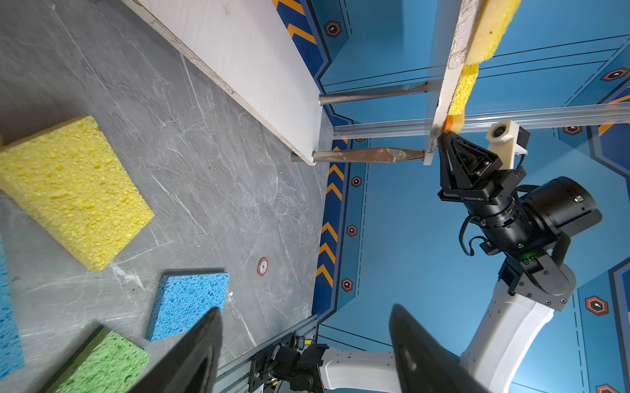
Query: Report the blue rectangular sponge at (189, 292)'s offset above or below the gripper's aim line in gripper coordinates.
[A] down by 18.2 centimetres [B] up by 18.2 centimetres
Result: A
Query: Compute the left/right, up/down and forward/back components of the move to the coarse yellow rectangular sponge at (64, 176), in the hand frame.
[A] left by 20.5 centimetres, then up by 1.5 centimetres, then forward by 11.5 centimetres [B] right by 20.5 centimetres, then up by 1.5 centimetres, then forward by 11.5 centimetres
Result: A
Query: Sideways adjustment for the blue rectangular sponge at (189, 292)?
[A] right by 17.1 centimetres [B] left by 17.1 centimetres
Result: B
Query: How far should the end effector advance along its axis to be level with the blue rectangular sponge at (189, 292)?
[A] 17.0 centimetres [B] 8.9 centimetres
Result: A
